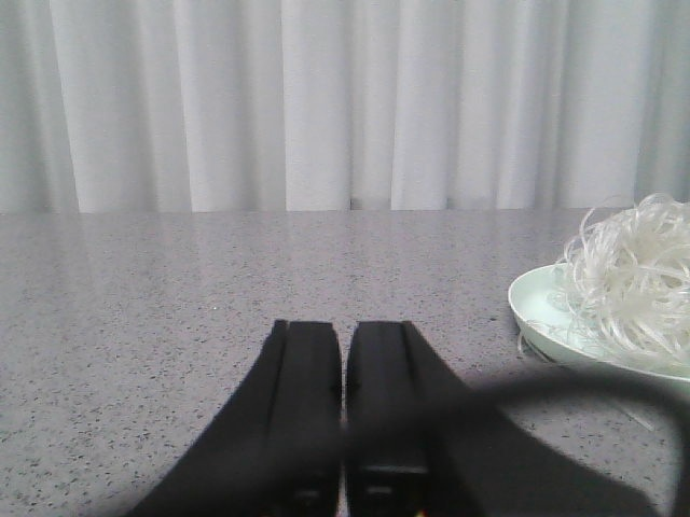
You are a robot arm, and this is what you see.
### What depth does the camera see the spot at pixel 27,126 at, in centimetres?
It's about 73.6 cm away.

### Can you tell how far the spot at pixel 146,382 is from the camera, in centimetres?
32.5 cm.

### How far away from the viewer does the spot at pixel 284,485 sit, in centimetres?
It's 6.8 cm away.

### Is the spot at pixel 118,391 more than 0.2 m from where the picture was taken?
Yes.

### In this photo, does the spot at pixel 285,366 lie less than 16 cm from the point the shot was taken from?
Yes.

